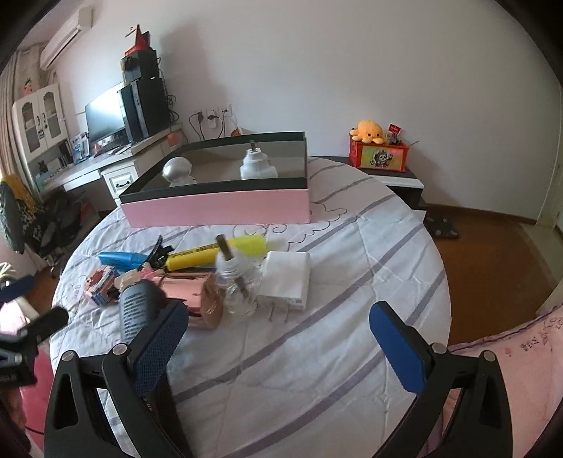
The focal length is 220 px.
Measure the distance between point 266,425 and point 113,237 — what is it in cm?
33.7

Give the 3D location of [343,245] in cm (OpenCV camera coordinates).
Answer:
(7.0, 0.4, 22.2)

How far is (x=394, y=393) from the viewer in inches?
4.10

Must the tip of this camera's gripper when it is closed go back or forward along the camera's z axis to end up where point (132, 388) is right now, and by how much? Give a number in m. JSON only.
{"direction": "back", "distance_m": 0.085}

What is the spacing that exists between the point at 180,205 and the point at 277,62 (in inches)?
47.47

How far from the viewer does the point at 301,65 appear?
0.941 m

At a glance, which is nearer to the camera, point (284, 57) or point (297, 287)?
point (297, 287)

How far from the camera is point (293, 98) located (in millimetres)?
1083

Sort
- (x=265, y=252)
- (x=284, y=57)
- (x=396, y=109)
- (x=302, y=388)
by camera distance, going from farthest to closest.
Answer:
(x=396, y=109)
(x=284, y=57)
(x=265, y=252)
(x=302, y=388)

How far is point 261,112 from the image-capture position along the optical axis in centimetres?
115.9

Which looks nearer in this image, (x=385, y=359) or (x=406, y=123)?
(x=385, y=359)

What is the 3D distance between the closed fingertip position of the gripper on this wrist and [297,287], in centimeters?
4.0

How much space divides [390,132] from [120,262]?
4.687 ft

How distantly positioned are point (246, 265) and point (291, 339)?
6.6cm

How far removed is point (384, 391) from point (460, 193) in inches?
75.06

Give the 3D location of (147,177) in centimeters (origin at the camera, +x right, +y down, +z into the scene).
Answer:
(-23.0, -11.5, 32.6)

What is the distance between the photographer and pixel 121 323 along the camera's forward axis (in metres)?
0.127

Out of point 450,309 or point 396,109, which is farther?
point 396,109

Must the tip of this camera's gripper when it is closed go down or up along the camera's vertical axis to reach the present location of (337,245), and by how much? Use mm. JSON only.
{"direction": "up", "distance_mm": 33}

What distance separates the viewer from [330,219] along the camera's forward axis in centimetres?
25.9

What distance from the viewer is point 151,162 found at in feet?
3.256

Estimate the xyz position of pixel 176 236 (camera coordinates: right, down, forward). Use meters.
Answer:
(-0.132, -0.007, 0.266)

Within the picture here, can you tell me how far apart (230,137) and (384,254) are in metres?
0.381

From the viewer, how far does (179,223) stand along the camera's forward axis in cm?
28.1

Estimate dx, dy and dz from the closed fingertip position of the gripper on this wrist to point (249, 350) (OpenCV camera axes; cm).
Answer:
(-2.1, 4.4, 1.7)

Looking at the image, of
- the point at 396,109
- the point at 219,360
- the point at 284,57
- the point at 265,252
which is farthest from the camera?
the point at 396,109

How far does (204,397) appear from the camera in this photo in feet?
0.384
